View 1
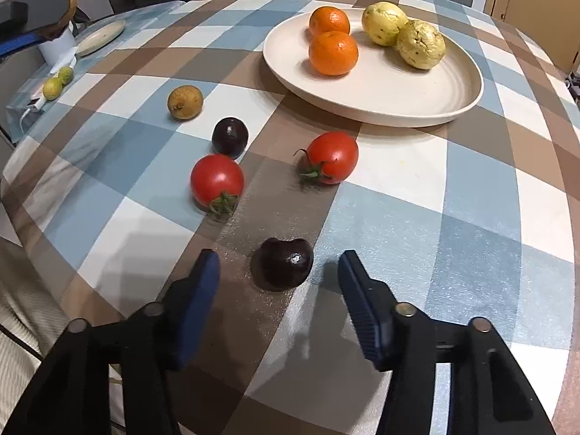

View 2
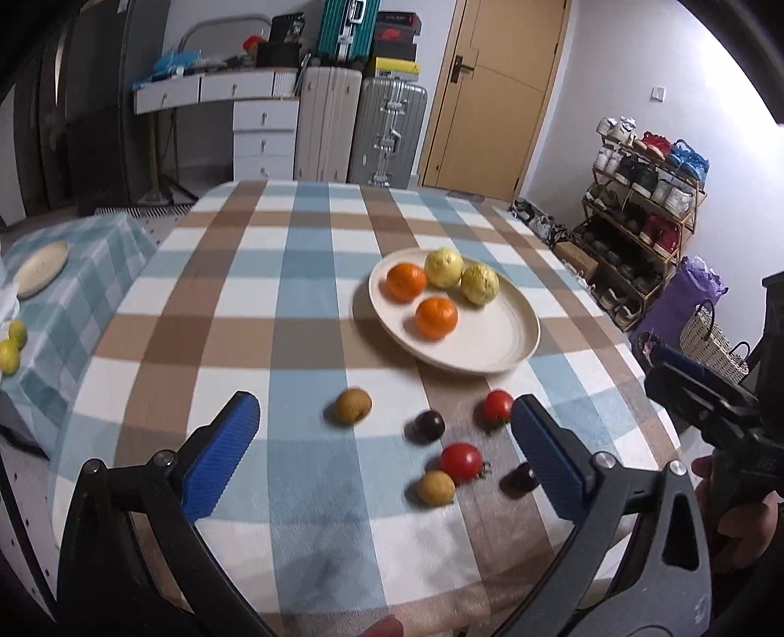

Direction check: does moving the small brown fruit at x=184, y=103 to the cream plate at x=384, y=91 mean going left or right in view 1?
right
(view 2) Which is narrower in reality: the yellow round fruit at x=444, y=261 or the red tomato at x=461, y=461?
the red tomato
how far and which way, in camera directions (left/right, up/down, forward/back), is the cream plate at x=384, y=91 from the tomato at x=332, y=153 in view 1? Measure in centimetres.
right by 5.8 centimetres, up by 6.2 centimetres, forward by 5.9 centimetres
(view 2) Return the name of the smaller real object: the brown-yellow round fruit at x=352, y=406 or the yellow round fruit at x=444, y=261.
the brown-yellow round fruit
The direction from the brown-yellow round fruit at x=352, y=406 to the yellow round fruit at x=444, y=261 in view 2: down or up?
up
